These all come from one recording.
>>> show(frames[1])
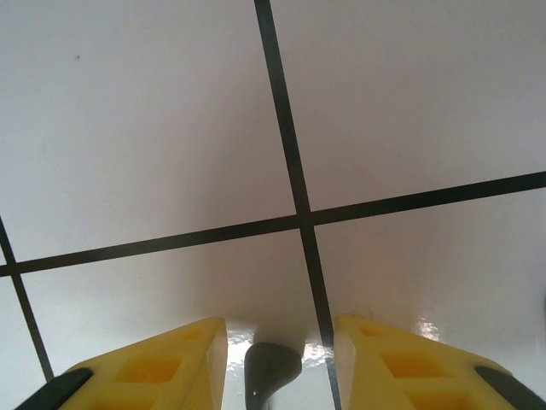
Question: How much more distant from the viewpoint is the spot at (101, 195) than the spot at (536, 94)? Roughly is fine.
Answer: by 23 millimeters

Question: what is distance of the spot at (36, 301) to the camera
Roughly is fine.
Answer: Estimated at 113 millimeters.

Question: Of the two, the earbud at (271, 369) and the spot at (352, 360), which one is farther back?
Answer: The earbud at (271, 369), it's more distant.

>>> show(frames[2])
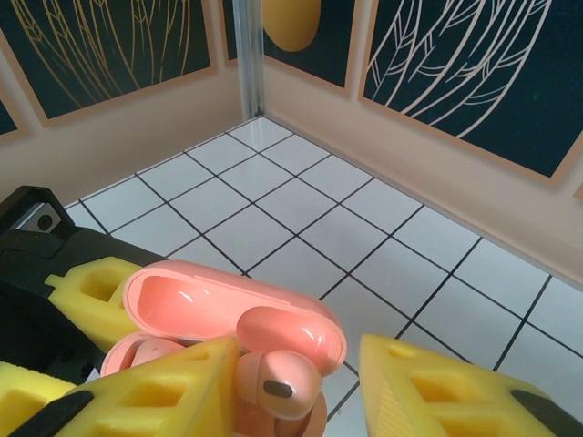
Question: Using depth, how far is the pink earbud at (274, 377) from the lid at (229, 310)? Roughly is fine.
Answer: It's about 21 millimeters.

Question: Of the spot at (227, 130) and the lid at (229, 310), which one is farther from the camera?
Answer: The spot at (227, 130).

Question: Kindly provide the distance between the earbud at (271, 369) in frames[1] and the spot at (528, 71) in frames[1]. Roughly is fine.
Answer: Somewhere around 101 millimeters.

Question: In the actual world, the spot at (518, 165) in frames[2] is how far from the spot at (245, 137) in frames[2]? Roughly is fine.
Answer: Roughly 480 millimeters in a straight line.

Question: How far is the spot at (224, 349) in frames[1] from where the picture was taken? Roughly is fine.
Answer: Maybe 90 millimeters.

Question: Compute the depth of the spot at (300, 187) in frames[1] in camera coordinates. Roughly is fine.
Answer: Approximately 92 millimeters.

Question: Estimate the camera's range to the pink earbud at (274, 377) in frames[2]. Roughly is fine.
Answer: That's 83 millimeters.

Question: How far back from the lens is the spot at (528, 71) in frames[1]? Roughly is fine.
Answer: The camera is 78 millimeters from the spot at (528, 71) in frames[1].

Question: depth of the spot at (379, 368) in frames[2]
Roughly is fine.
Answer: That's 74 millimeters.

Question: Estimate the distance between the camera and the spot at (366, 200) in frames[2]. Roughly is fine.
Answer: Approximately 599 millimeters.

